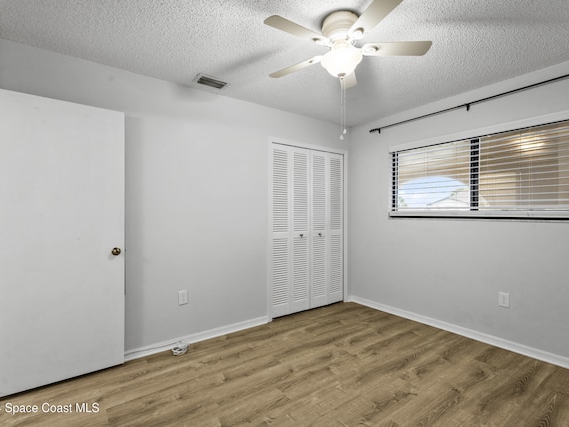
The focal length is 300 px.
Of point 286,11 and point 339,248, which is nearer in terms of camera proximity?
point 286,11

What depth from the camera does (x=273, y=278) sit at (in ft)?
11.0

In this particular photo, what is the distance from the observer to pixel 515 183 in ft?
8.55

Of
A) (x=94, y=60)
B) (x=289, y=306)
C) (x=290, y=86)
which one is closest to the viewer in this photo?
(x=94, y=60)

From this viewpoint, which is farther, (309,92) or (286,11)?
(309,92)

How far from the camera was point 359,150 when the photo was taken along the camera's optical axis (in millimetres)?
3961

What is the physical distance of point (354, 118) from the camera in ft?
12.2

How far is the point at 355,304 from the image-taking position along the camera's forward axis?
3.91 meters

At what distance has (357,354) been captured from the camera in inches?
98.6

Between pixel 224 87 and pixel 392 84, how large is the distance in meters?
1.56

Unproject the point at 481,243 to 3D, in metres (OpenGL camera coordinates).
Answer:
(1.87, -0.28, -2.80)

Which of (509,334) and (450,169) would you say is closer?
(509,334)

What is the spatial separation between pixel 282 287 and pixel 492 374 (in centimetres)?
203

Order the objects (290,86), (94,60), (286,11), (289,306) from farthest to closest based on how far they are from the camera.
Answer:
(289,306) → (290,86) → (94,60) → (286,11)

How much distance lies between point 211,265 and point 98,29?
203 centimetres

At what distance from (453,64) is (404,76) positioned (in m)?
0.37

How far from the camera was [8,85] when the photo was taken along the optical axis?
6.70 ft

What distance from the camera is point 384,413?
178 cm

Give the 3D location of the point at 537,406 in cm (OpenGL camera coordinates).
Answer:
(157, -120, -184)

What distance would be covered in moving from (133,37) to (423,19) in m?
1.89

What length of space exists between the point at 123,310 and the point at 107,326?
146 millimetres

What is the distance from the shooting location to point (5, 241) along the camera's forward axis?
6.25 ft

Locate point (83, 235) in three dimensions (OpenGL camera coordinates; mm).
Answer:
(-1457, -159, -2145)
